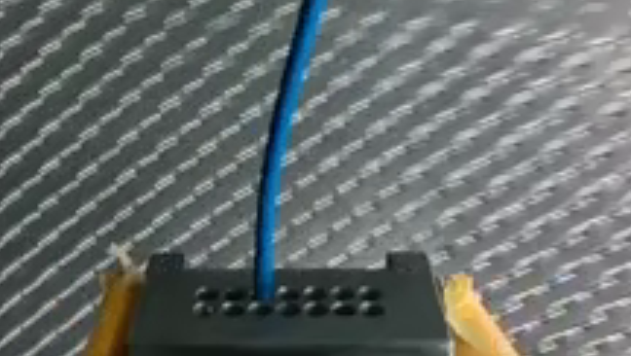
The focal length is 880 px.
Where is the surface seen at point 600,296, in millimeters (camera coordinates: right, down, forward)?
(138, 57, 434)

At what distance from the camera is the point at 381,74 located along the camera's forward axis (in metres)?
0.406

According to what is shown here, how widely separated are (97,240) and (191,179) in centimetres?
6.3

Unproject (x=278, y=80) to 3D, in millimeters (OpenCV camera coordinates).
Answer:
(-17, -46, 411)

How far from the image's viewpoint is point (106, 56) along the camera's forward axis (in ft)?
1.366

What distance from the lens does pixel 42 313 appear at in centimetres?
47.1

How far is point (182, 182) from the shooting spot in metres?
0.435

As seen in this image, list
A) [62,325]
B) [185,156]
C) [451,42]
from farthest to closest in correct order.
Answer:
[62,325]
[185,156]
[451,42]

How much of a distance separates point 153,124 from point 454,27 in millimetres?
150

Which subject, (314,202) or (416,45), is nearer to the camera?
(416,45)

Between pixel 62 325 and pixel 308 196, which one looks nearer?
pixel 308 196

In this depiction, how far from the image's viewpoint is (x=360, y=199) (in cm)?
42.8

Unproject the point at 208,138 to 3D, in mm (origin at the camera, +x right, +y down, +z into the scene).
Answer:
(-52, -19, 426)

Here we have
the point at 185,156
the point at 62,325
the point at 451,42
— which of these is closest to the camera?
the point at 451,42

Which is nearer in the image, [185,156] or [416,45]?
[416,45]

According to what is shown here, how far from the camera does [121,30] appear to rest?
41.1cm

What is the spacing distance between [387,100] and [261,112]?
0.196 feet

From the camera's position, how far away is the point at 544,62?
1.301 ft

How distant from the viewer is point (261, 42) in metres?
0.406

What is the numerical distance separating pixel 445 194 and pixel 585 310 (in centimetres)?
9.1

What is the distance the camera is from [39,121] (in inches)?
16.99

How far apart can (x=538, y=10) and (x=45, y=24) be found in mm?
227

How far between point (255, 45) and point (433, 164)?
10.1cm
